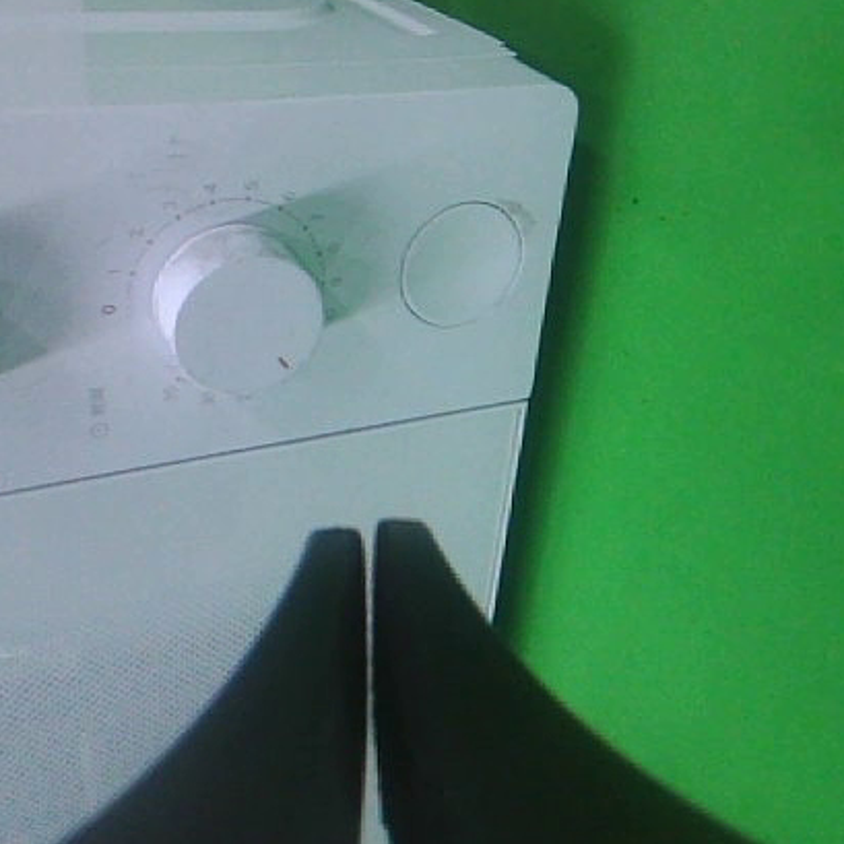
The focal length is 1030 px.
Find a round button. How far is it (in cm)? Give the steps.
Pixel: (463, 258)
Endpoints: (412, 313), (508, 216)
Size in the image = sqrt((508 - 412)**2 + (313 - 216)**2) = 136 px
Real size ~ 3.4 cm
Depth = focal length * real size / size in the image = 1030 * 3.4 / 136 = 25.8 cm
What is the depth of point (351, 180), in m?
0.24
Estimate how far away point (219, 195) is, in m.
0.23
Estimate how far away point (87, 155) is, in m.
0.22
